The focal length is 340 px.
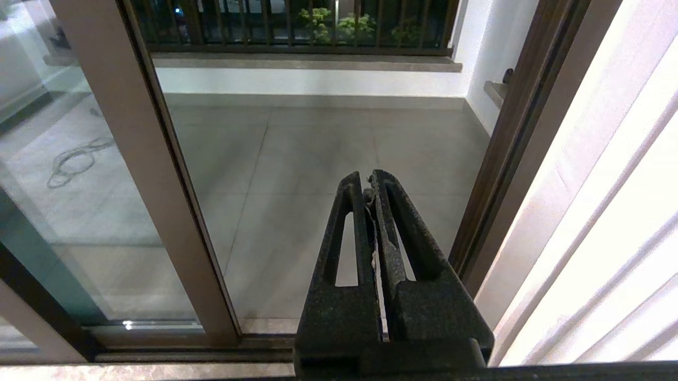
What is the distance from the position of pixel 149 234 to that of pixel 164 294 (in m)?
0.228

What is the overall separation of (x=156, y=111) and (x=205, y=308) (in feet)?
1.755

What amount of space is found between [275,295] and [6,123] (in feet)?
2.050

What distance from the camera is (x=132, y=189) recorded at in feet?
1.945

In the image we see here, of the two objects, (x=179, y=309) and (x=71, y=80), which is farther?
(x=179, y=309)

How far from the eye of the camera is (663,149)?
0.330 meters

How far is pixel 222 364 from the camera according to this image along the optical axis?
928mm

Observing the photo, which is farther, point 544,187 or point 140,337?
point 140,337

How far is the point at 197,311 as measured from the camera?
2.770 feet

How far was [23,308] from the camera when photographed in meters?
0.757

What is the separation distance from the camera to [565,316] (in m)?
0.502

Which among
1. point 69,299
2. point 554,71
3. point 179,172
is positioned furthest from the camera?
point 69,299

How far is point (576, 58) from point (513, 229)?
0.913ft

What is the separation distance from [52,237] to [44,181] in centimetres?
16.6

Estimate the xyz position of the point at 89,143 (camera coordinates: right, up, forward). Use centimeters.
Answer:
(-39.6, 7.8, 52.9)

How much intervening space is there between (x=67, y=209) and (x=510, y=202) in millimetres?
788

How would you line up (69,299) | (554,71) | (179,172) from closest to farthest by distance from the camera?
(554,71) → (179,172) → (69,299)

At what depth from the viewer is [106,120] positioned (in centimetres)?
49.5

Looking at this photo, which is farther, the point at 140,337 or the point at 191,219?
the point at 140,337

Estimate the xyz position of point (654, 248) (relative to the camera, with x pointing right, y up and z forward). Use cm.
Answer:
(34.4, -6.0, 37.1)

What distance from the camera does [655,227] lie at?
359 millimetres

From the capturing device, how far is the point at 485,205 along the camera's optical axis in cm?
60.5

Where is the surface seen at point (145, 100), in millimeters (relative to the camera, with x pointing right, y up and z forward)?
(-275, 130, 475)
